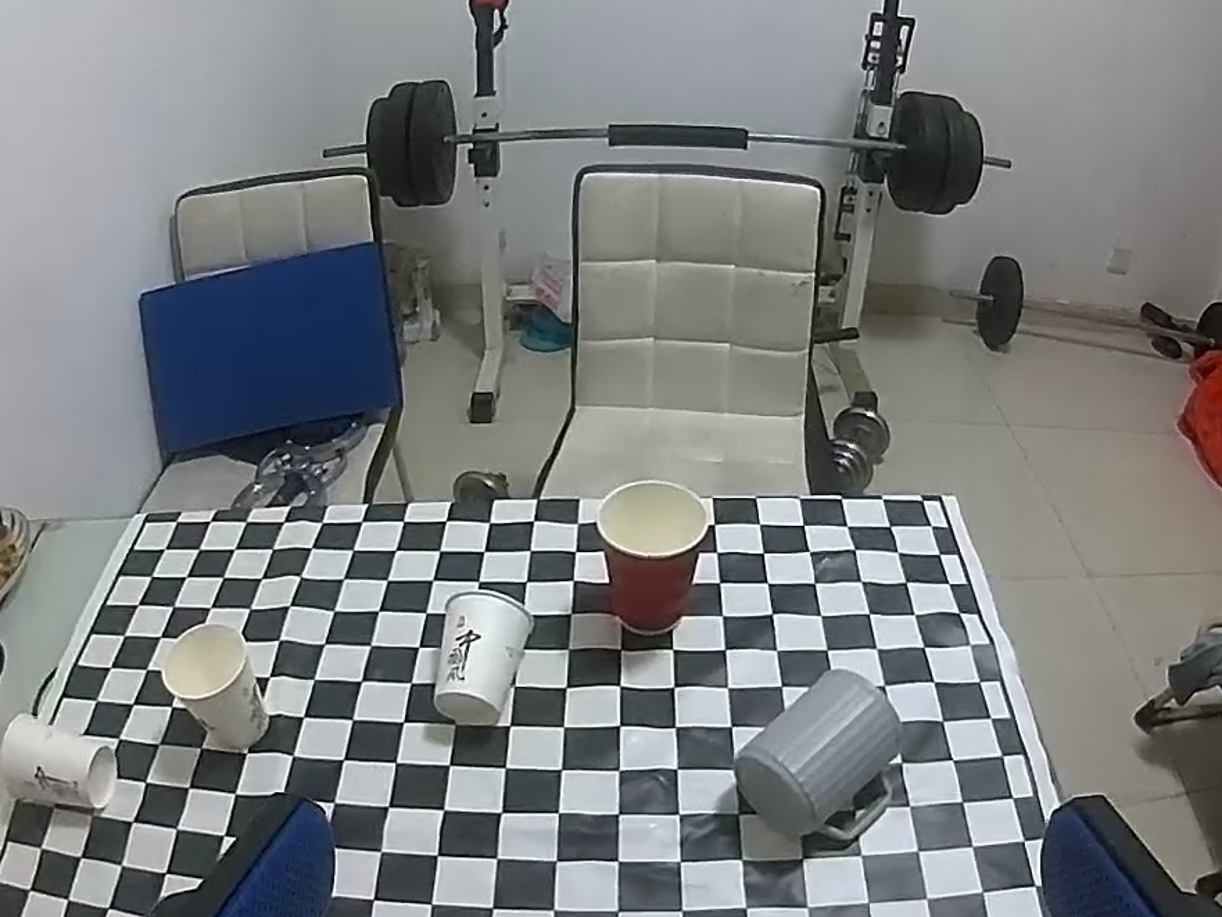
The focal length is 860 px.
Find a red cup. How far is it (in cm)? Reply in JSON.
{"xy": [651, 556], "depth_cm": 65.3}
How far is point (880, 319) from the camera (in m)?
2.57
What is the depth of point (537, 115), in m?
2.03
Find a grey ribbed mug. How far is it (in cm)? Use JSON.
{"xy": [816, 755], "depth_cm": 56.3}
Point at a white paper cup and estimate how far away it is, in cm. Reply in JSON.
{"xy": [57, 767], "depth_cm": 52.0}
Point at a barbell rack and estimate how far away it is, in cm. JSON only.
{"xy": [677, 138], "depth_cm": 185.5}
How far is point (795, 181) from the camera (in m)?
1.22
